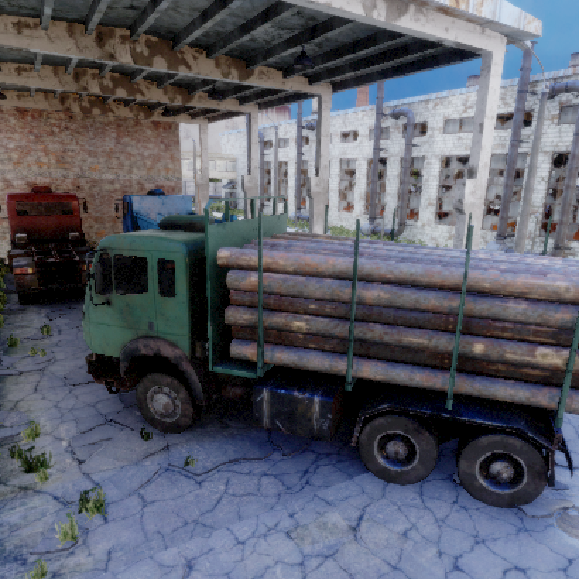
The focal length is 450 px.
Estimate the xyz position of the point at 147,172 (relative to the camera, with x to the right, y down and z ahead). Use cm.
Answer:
(-805, -660, 2700)

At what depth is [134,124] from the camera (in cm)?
2619

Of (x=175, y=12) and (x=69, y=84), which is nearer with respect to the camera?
(x=175, y=12)

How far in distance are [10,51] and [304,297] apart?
14579 millimetres

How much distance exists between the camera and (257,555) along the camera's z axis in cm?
576

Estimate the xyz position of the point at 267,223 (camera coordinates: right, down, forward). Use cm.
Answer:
(-40, -127, 911)

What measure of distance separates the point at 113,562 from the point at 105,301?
4.33 metres

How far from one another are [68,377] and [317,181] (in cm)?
1037

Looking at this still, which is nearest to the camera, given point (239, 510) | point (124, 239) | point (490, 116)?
point (239, 510)

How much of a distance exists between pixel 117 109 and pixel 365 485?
2405cm

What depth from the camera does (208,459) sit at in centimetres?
768

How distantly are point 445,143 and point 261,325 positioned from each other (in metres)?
31.8

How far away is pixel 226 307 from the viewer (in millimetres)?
7849

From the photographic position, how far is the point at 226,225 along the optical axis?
24.9 ft

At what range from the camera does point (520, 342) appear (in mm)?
5881

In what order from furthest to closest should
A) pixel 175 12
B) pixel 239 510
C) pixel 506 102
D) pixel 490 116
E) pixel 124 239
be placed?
1. pixel 506 102
2. pixel 175 12
3. pixel 490 116
4. pixel 124 239
5. pixel 239 510

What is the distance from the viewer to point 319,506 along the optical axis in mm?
6652

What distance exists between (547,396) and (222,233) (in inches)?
211

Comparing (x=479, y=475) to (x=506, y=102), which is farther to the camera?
(x=506, y=102)

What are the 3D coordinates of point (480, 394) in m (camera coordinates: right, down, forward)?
(2.70, 1.49, 6.11)

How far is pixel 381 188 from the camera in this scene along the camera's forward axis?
67.0m

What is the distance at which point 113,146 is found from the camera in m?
25.9
